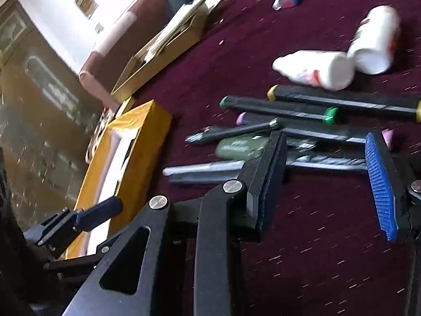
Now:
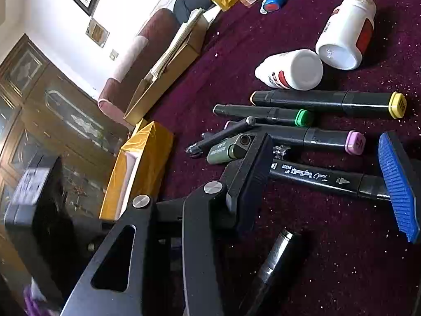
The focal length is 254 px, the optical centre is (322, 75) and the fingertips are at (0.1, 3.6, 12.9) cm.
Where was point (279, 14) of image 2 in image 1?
[295, 11]
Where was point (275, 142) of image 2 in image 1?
[301, 138]
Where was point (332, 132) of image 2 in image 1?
[363, 130]
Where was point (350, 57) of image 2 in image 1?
[380, 63]
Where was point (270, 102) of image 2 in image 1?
[294, 98]
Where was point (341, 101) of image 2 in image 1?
[372, 103]
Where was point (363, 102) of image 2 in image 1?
[393, 105]
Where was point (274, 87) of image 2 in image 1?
[299, 84]
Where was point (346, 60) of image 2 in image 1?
[374, 65]
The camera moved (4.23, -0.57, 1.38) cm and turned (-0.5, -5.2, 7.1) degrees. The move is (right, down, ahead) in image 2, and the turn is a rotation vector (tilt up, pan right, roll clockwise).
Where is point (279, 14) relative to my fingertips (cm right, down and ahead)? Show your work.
Same point in image 1: (295, 11)
Lens distortion: small
With the camera's turn undone = (295, 11) rotated by (0.5, 5.2, -7.1) degrees = (310, 11)
Shift in x = 310 − 279 = 31 px
Pixels from centre = 310 − 322 = -12 px
Depth = (focal length × move right − pixels from centre × move ahead) / shift = (254 × 4.23 − (-12) × 1.38) / 31 = (1074.42 − (-16.56)) / 31 = 1090.98 / 31 = 35.2 cm
Right of the camera ≈ -6.1 cm
Down from the camera ≈ -8.7 cm
From the fingertips = (right, down, depth) − fingertips = (-6.1, -8.7, 35.2) − (0.1, 3.6, 12.9) = (-6.2, -12.3, 22.3) cm
Would the fingertips close on that exact spot? no
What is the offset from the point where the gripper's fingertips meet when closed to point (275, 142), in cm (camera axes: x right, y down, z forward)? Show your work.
Same point in image 1: (301, 138)
Lens distortion: small
With the camera's turn undone = (301, 138) rotated by (0.5, 5.2, -7.1) degrees = (332, 136)
Shift in x = 332 − 275 = 57 px
Pixels from centre = 332 − 322 = 10 px
Depth = (focal length × move right − pixels from centre × move ahead) / shift = (254 × 4.23 − 10 × 1.38) / 57 = (1074.42 − 13.8) / 57 = 1060.62 / 57 = 18.6 cm
Right of the camera ≈ -3.5 cm
Down from the camera ≈ 5.1 cm
From the fingertips = (right, down, depth) − fingertips = (-3.5, 5.1, 18.6) − (0.1, 3.6, 12.9) = (-3.6, 1.5, 5.7) cm
Would the fingertips close on that exact spot? no
